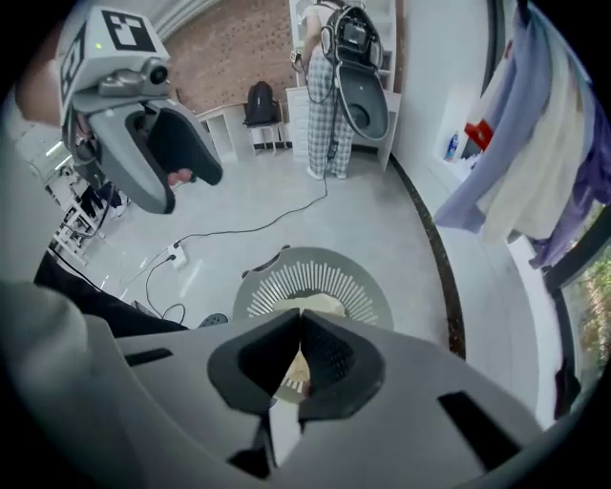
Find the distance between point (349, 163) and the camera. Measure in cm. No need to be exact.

Looks like 141 centimetres.

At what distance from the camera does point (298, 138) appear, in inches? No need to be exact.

Maybe 51 inches.

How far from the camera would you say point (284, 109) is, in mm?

It's 1496 millimetres away.

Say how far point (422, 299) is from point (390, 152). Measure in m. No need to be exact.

Somewhere around 1.76 metres.

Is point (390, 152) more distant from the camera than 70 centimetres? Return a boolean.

true

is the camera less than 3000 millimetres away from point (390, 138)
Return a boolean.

true

